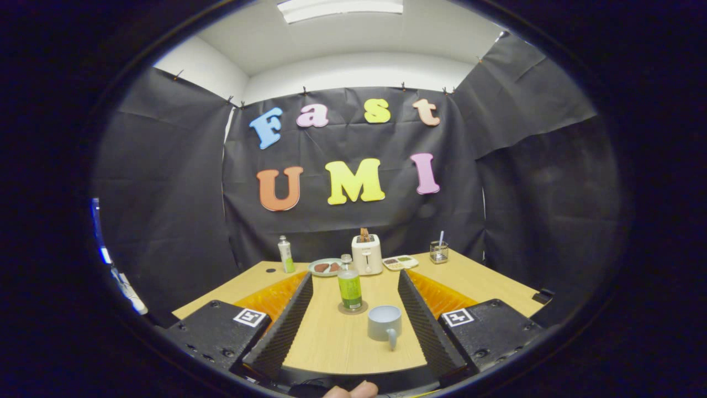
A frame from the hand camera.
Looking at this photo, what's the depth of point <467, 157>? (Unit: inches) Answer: 42.4 in
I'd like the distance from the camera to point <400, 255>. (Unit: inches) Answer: 40.7 in
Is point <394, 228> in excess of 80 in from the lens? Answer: Nope
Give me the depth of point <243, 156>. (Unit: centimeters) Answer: 103.4 cm
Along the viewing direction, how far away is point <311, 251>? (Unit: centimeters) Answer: 100.2 cm
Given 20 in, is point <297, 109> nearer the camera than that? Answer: Nope
